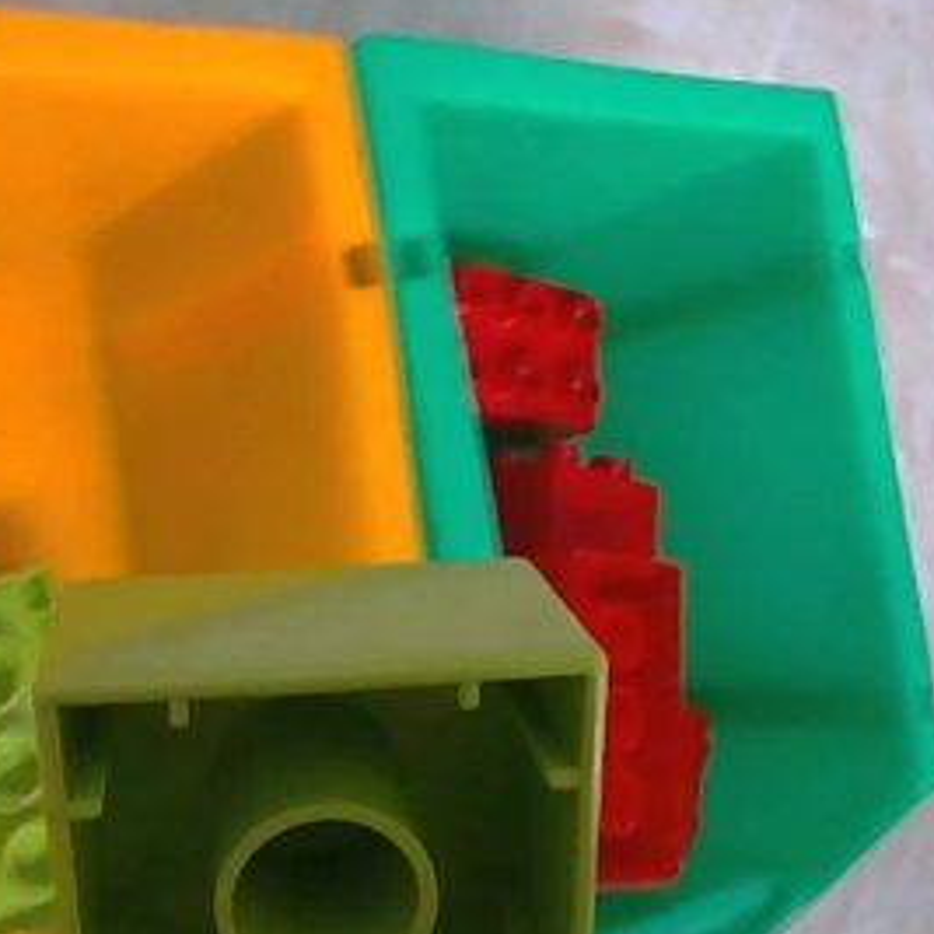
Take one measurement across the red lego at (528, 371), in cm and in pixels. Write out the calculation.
Actual size ≈ 3.2 cm
Opposite edges: (528, 278), (528, 428)
Apparent size = 428 − 278 = 150 px
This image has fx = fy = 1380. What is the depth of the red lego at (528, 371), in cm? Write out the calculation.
Distance from the camera = focal length × actual size ÷ apparent size = 1380 × 3.2 ÷ 150 = 29.4 cm
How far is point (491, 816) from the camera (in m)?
0.086
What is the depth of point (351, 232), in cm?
20.3
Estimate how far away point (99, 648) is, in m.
0.079
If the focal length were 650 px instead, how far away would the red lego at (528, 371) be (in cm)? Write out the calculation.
Distance from the camera = focal length × actual size ÷ apparent size = 650 × 3.2 ÷ 150 = 13.9 cm
